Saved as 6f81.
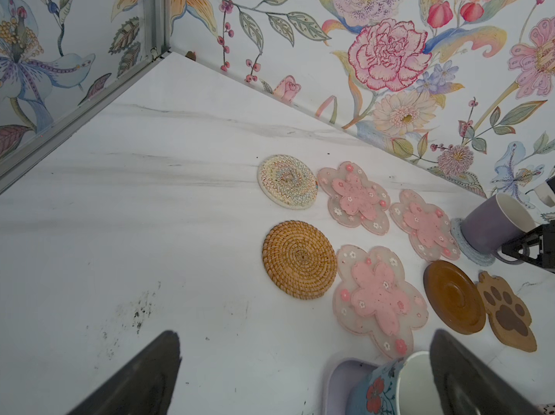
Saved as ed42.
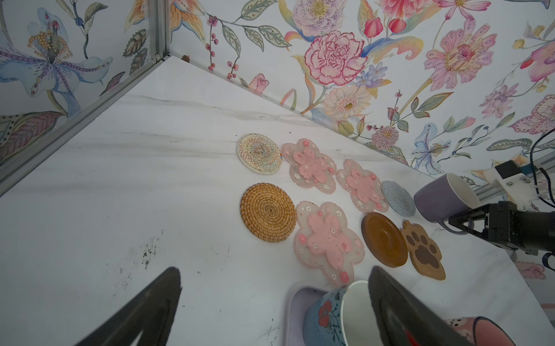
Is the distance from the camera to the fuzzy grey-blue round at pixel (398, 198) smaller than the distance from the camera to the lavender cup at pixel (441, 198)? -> no
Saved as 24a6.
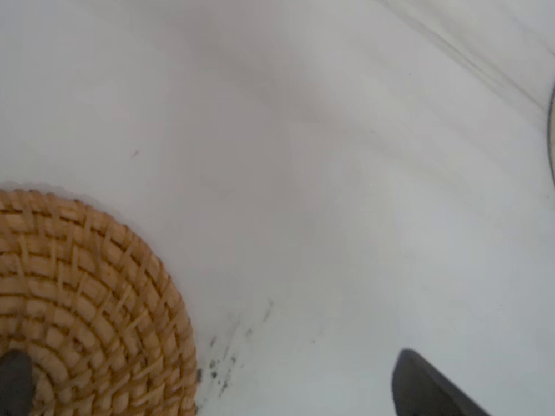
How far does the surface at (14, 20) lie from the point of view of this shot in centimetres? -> roughly 8.9 centimetres
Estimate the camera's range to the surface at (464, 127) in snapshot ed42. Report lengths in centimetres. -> roughly 61.3 centimetres
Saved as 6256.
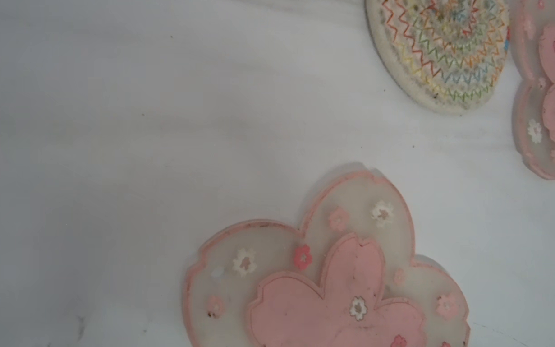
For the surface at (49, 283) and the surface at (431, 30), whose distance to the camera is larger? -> the surface at (431, 30)
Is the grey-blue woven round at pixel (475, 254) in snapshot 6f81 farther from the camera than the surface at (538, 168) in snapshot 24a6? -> yes
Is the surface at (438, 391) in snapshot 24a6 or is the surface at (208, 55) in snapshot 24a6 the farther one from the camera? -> the surface at (208, 55) in snapshot 24a6
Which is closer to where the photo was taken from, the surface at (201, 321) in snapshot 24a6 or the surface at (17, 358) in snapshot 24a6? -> the surface at (17, 358) in snapshot 24a6
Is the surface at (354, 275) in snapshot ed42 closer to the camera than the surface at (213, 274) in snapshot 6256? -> no
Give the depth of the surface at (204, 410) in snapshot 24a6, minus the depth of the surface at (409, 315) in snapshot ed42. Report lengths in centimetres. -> 5.7 centimetres
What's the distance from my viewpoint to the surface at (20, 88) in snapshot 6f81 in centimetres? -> roughly 35.5 centimetres
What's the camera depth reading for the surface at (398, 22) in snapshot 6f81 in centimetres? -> roughly 45.4 centimetres
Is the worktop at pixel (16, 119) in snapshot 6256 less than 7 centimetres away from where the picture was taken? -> no
